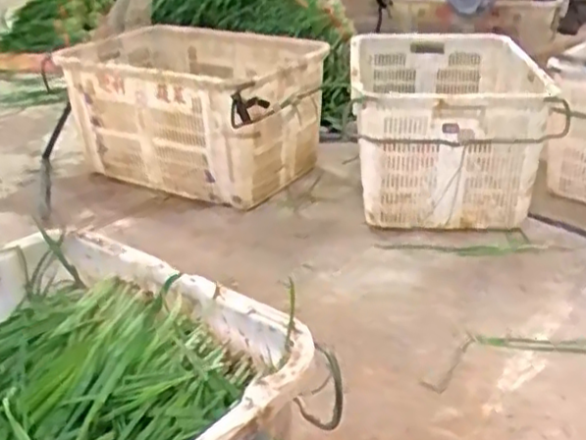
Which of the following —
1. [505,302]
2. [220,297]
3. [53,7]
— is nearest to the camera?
[220,297]

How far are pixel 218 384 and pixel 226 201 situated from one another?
3.297 ft

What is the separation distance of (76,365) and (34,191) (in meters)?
1.48

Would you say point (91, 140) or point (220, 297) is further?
point (91, 140)

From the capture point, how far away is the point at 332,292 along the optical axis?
57.52 inches

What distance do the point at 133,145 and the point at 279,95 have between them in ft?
1.44

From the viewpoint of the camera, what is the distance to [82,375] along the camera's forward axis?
0.73m

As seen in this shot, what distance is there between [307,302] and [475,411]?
1.379 ft

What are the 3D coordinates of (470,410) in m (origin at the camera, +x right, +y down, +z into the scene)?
(0.292, 0.312, 1.142)

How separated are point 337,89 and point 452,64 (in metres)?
0.41

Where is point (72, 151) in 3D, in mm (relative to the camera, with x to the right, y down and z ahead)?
(-635, -196, 2019)

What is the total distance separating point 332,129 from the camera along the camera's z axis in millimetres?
2263

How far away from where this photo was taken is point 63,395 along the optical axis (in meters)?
0.72

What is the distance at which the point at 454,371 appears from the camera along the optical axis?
1.23 meters

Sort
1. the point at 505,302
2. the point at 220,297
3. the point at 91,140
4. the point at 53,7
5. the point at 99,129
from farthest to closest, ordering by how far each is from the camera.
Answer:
the point at 53,7 → the point at 91,140 → the point at 99,129 → the point at 505,302 → the point at 220,297

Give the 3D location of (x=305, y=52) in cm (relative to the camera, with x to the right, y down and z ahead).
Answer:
(3.2, -41.6, 173.0)

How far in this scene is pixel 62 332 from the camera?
2.573 feet

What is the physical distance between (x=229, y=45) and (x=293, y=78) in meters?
0.48

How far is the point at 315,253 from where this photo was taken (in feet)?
5.41

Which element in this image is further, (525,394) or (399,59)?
(399,59)

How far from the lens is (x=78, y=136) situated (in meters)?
1.95

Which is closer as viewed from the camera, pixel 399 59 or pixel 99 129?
pixel 99 129

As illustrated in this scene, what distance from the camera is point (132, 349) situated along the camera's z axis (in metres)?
0.76
